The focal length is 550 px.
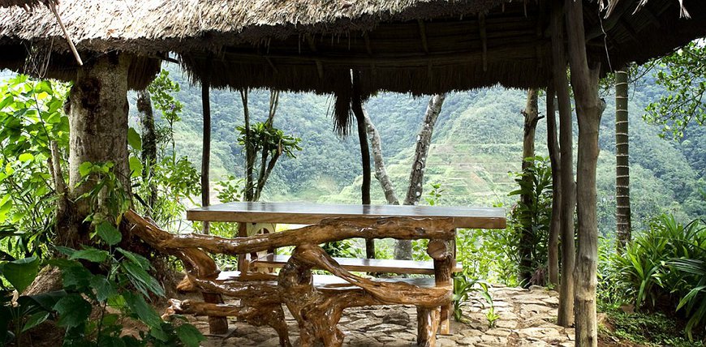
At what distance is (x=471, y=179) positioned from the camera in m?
11.0

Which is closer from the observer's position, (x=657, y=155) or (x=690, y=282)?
(x=690, y=282)

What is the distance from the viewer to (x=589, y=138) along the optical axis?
3199 mm

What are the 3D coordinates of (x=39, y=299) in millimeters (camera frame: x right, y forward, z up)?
(-1499, 2607, -603)

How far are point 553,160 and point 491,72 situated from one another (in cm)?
121

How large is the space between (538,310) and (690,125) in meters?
6.73

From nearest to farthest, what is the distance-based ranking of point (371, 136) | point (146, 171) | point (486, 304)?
point (486, 304) < point (146, 171) < point (371, 136)

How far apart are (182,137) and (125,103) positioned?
7.89 metres

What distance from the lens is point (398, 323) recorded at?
3.80m

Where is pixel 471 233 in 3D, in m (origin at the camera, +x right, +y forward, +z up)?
(1.43, 6.62, -0.72)

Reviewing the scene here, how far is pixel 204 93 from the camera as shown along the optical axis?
5242 mm

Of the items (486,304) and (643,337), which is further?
(486,304)

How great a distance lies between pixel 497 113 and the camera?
11.7 metres

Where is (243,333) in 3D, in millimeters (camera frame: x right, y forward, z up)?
(-711, 3527, -1036)

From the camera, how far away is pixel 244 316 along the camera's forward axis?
2.92 meters

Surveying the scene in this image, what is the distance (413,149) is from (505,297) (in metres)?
7.91

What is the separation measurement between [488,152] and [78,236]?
8825 mm

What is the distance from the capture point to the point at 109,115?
3.94 metres

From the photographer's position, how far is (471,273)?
5.79m

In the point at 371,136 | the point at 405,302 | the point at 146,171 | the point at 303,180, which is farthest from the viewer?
the point at 303,180

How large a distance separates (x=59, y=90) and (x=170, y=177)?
232cm

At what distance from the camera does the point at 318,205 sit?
4.15 m

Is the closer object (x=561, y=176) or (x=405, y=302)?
(x=405, y=302)
